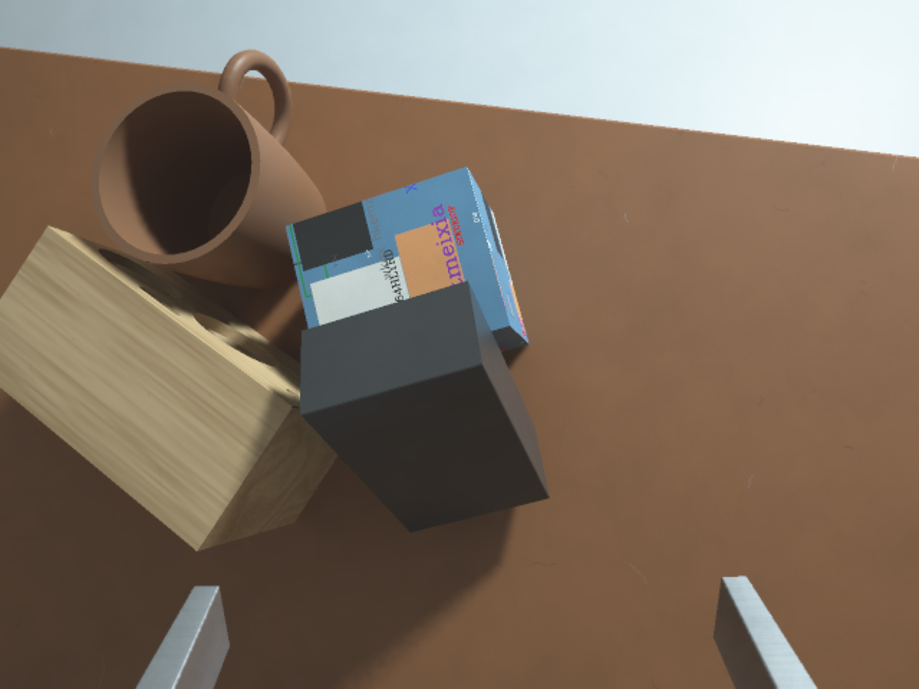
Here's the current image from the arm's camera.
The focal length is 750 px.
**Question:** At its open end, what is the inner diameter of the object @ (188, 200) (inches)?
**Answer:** 3.2

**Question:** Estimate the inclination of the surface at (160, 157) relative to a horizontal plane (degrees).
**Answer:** 88

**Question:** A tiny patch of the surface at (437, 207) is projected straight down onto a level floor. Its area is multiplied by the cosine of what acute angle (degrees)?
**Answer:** 0

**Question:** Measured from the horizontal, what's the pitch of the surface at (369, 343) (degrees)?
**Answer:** 30

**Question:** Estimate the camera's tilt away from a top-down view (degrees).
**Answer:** 13

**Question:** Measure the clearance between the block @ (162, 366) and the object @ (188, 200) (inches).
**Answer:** 0.4

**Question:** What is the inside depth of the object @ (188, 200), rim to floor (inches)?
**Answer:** 3.6

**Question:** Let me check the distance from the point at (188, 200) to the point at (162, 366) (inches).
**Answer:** 5.2

